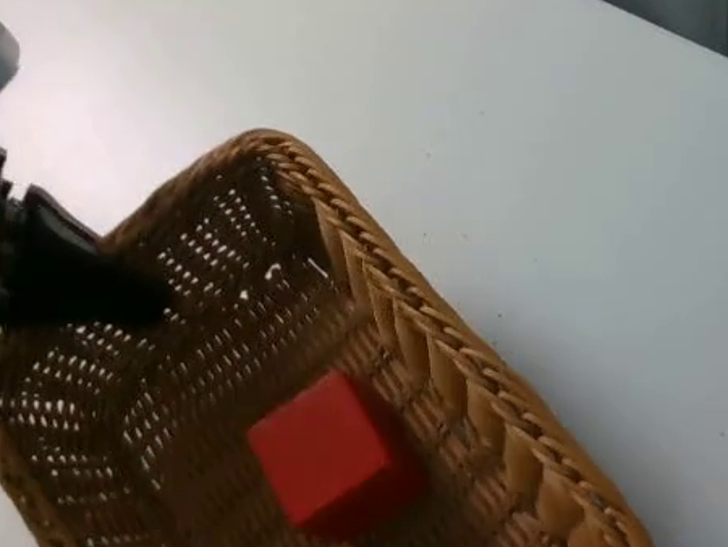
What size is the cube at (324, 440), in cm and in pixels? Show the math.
Real size: about 7.0 cm
Edge pixels: (295, 396), (379, 522)
Apparent size = sqrt((379 - 295)^2 + (522 - 396)^2) = 151 px
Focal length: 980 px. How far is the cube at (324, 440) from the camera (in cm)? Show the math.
Depth = focal length * real size / apparent size = 980 * 7.0 / 151 = 45.4 cm
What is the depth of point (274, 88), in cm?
61.6
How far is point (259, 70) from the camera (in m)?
0.624
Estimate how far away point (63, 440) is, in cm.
48.7
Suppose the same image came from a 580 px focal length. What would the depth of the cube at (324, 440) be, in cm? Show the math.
Depth = focal length * real size / apparent size = 580 * 7.0 / 151 = 26.9 cm
